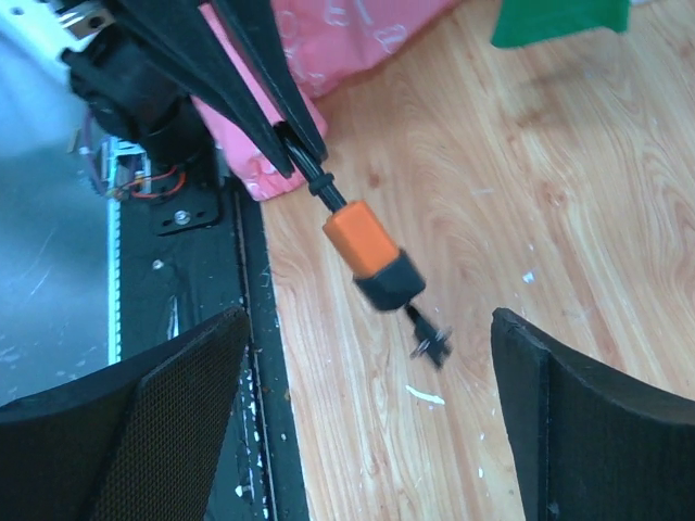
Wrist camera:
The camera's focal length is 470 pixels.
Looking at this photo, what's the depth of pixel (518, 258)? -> about 405 millimetres
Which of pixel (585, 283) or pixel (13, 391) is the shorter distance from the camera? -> pixel (585, 283)
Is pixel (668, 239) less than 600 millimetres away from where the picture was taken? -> yep
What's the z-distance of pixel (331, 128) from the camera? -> about 491 millimetres
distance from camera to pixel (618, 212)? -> about 403 millimetres
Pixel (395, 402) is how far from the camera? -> about 382 millimetres
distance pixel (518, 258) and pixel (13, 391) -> about 469 millimetres
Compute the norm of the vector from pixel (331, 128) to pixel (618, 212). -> about 291 millimetres
